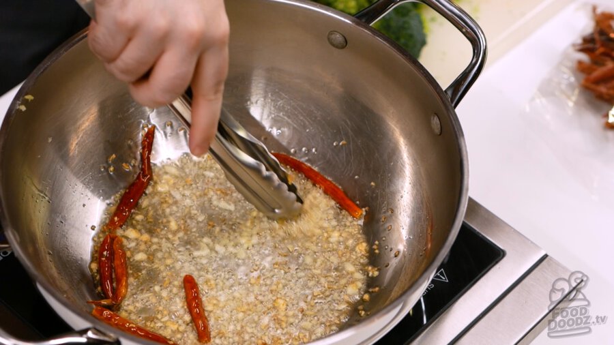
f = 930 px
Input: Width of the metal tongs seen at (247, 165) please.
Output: 0.034 meters.
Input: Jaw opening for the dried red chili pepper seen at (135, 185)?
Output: 0.011 meters.
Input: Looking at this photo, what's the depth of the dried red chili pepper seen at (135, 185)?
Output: 0.682 meters.
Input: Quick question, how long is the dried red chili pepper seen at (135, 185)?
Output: 0.083 meters.
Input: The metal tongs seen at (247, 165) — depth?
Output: 0.623 meters.
